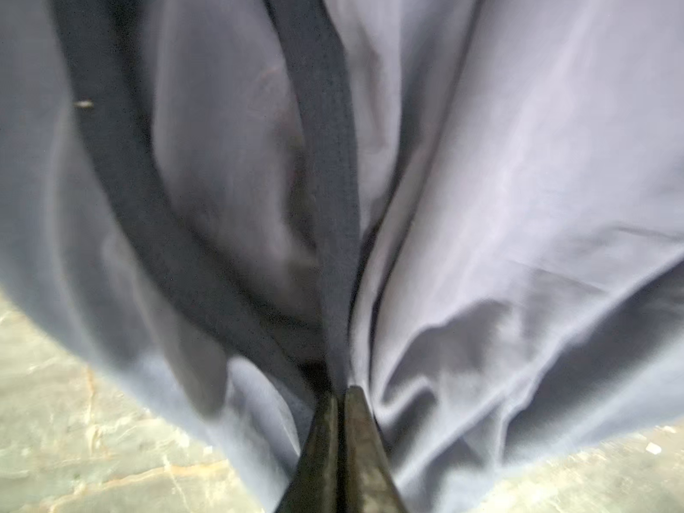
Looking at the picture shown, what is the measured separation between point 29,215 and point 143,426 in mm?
88

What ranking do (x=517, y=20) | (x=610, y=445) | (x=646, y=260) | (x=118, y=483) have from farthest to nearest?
(x=610, y=445)
(x=118, y=483)
(x=646, y=260)
(x=517, y=20)

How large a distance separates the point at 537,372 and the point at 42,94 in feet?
0.64

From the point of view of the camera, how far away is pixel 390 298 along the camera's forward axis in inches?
4.12

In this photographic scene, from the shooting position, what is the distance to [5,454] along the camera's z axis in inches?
4.61

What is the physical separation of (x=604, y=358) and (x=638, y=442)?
0.15 meters

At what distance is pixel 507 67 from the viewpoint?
0.268 ft

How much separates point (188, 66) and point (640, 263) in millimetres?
172

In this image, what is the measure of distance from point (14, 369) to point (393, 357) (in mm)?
140

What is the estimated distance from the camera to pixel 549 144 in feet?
0.32

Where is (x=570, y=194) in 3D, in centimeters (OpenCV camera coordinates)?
(8.2, -2.1, 10.3)

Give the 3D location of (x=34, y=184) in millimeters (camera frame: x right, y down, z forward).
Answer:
(-98, -22, 92)

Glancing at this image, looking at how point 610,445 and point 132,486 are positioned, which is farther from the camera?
point 610,445

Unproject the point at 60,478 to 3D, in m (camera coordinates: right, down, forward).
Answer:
(-0.119, 0.088, 0.125)

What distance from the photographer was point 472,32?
83 millimetres

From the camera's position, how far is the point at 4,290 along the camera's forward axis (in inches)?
3.93

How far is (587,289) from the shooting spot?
11.3cm

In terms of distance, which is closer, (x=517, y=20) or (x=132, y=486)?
(x=517, y=20)

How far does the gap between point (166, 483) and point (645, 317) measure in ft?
0.72

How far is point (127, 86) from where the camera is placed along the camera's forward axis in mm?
86

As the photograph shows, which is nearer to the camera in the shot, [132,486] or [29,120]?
[29,120]

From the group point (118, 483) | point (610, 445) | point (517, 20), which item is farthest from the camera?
point (610, 445)

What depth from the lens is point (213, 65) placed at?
0.09 meters
